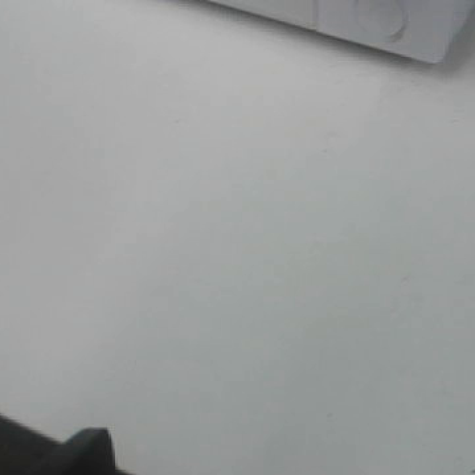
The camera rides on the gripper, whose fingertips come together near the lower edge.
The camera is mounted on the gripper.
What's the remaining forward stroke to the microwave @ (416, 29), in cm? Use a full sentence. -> Ignoring sideways offset, the microwave @ (416, 29) is ahead of the fingertips along the tool axis by 36 cm.
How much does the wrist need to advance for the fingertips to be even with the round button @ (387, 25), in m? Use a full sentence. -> The gripper's remaining advance to be level with the round button @ (387, 25) is 0.37 m.
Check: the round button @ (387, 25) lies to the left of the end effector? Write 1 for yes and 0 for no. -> 0
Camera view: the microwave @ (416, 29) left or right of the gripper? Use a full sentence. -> With the gripper as reference, the microwave @ (416, 29) sits to the right.
